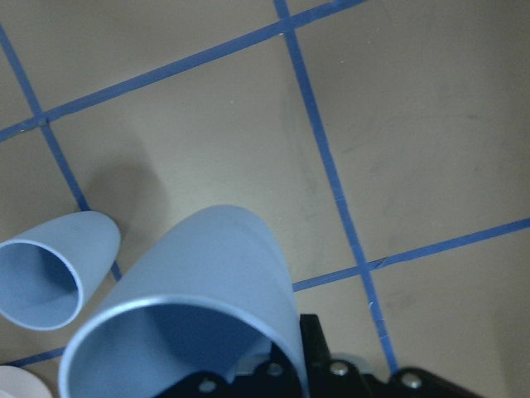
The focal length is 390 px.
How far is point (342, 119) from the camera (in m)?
0.343
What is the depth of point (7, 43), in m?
0.342
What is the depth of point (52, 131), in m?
0.364
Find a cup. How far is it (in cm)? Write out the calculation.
Location: (54, 264)
Endpoints: (60, 217), (60, 327)
Size in pixels = 327 - 217 = 110 px
True size: about 9.1 cm
Distance from the camera = focal length * true size / size in pixels = 390 * 9.1 / 110 = 32.3 cm
